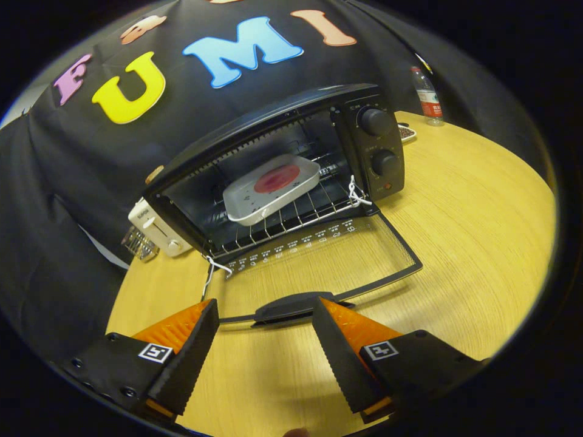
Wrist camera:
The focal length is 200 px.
Input: Along the viewing direction, how far away is the spot at <271, 285>, in millimeters? No need to be exact.
Output: Depth: 231 millimeters.
Input: Roughly how far is the spot at <271, 285> from the spot at <412, 306> in the actual scene, in millimeters? No need to be exact.
Output: About 169 millimeters apart.
Input: Find the depth of the spot at <194, 327>. (in millimeters) No need to be exact.
Output: Somewhere near 87 millimeters.
Input: Please tell me the depth of the spot at <412, 306> as seen from the camera. (in millimeters) No need to be exact.
Output: Roughly 147 millimeters.
Input: Depth of the spot at <237, 116> from the viewer, in millimeters? No need to be exact.
Output: 546 millimeters from the camera.
